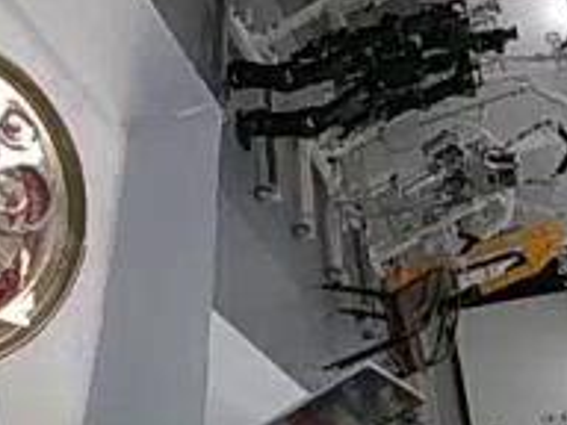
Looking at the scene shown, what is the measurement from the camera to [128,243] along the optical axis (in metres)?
0.432

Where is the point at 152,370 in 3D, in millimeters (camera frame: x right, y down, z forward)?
(-78, 93, 375)

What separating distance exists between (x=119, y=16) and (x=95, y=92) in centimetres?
6.5

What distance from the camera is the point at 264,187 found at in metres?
3.251

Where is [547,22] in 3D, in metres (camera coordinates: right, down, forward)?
(2.108, -1.531, 5.212)

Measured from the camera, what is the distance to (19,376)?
0.329 meters

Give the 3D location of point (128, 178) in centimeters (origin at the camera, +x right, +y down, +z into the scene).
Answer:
(-11.5, -2.5, 46.6)

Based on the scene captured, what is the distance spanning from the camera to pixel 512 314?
23.166 feet

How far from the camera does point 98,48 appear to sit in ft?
1.401

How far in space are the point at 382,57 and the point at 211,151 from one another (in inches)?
91.35

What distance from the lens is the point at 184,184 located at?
1.483 ft

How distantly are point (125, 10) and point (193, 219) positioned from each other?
145 mm

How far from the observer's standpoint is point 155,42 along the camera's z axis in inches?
17.13

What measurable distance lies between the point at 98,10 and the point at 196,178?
0.429 ft

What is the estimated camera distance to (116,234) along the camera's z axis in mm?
438

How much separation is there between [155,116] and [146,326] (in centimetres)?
17.3

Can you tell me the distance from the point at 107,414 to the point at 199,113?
0.758 feet

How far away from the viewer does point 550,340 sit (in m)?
6.904
